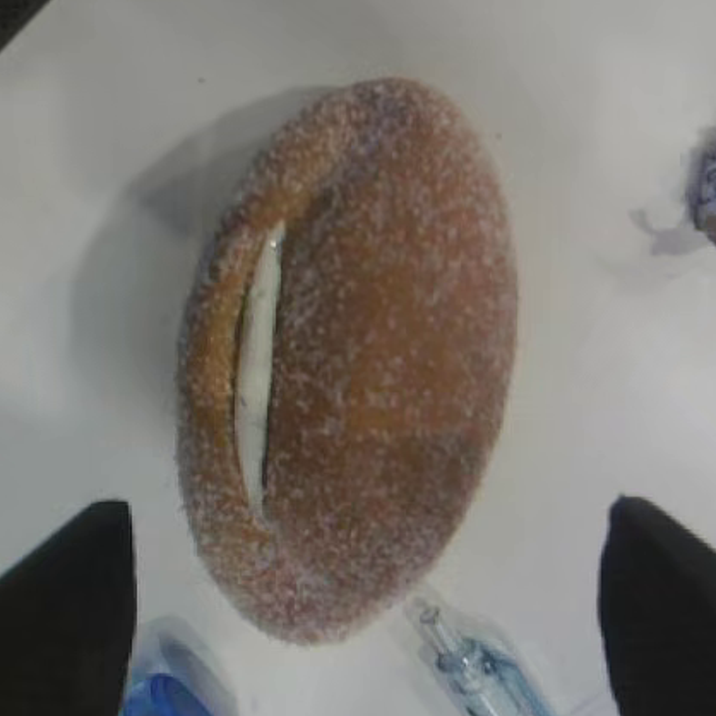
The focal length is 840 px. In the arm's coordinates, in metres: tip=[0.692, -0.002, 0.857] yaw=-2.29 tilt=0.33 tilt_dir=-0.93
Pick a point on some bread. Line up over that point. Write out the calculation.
Bread: pixel (398, 292)
Going straight down, the gripper lands at: (358, 524)
Error right in the image ≈ 0.005 m
Error up in the image ≈ 0.038 m
Image right, in the arm's axes = (cos(yaw), sin(yaw)) = (cos(-2.29), sin(-2.29)) = (-0.659, -0.752)
Image up, in the arm's axes = (-sin(yaw), cos(yaw)) = (0.752, -0.659)
Move = error right · image right + error up · image up = 0.005 · (-0.659, -0.752) + 0.038 · (0.752, -0.659) = (0.025, -0.029) m
Target = tip + move = (0.692, -0.002) + (0.025, -0.029) = (0.717, -0.031) m
Distance to move = √(0.025² + (-0.029)²) = 0.038 m
Lined up before the move (within 0.02 m)? 0.038 ≥ 0.02, so no
